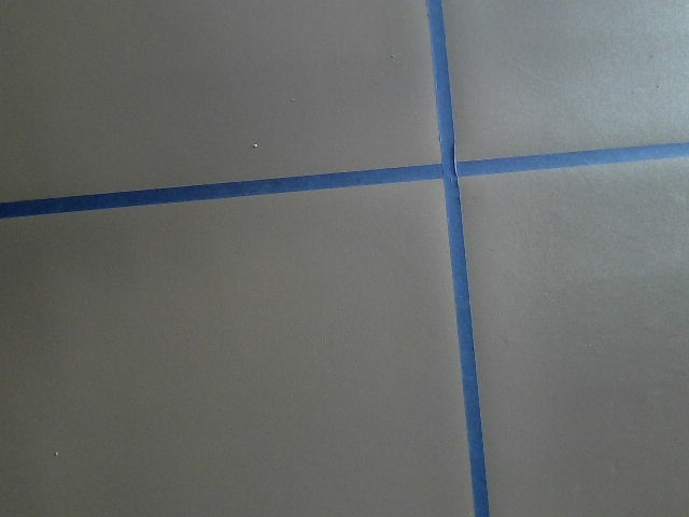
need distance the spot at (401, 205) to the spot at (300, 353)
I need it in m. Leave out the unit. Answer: 0.124
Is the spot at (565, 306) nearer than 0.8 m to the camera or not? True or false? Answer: true
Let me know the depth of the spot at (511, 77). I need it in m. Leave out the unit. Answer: 0.357
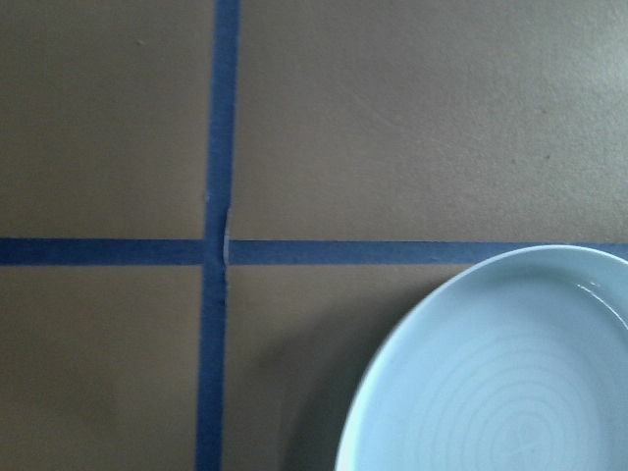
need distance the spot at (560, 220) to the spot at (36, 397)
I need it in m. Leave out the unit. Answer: 0.224
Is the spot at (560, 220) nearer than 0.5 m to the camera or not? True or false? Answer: true
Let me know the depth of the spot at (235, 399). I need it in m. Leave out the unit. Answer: 0.180
